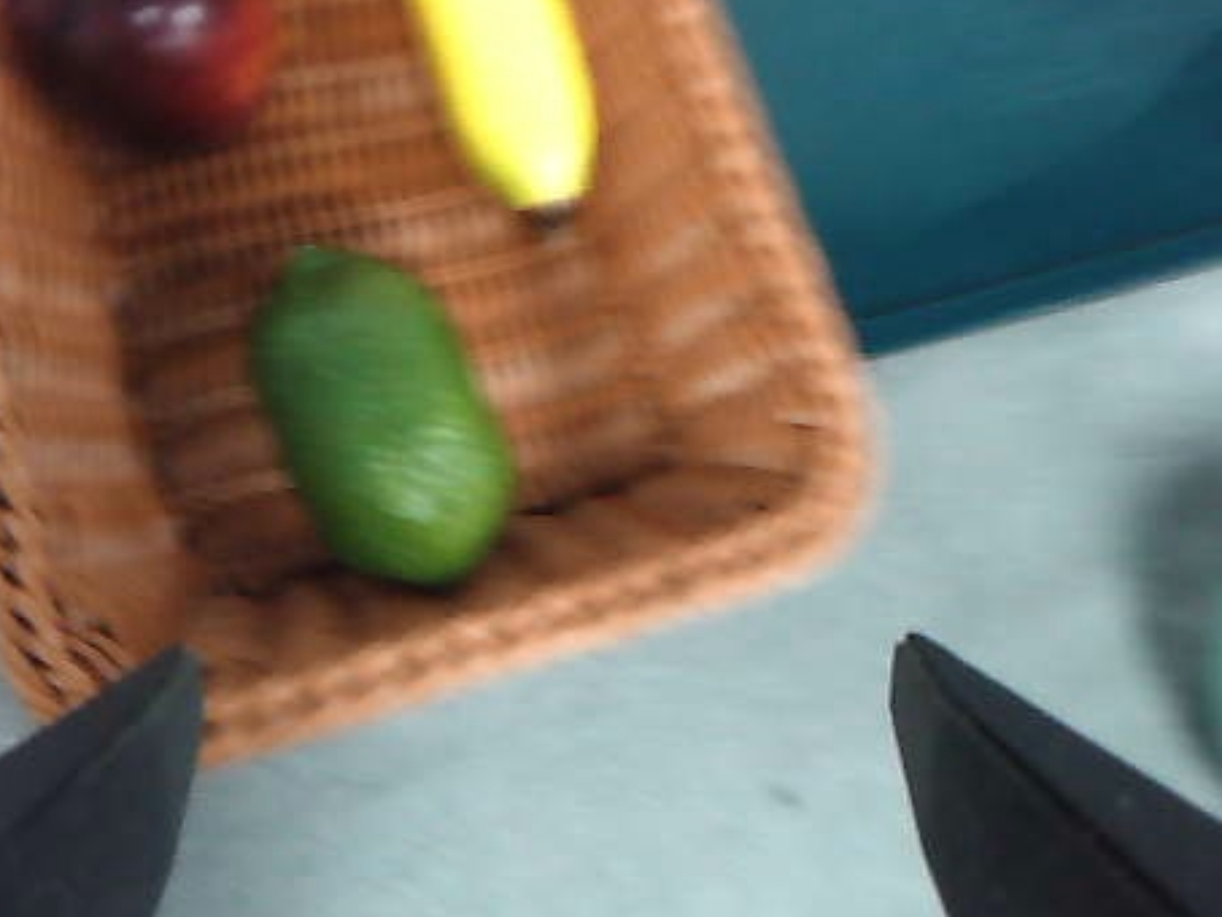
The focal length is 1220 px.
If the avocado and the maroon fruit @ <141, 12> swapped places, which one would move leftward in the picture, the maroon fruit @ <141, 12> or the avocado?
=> the avocado
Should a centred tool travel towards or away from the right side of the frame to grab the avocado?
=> away from
